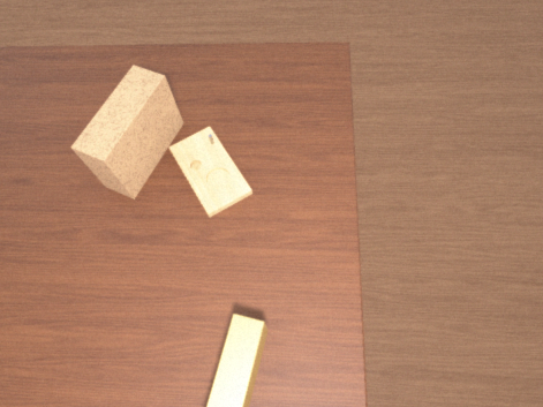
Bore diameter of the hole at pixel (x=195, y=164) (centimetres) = 1.3 centimeters
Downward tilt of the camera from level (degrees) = 65 deg
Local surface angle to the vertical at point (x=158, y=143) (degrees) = 0 deg
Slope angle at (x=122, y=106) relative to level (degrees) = 0 deg
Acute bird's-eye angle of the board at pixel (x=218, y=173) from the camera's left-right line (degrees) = 59 deg
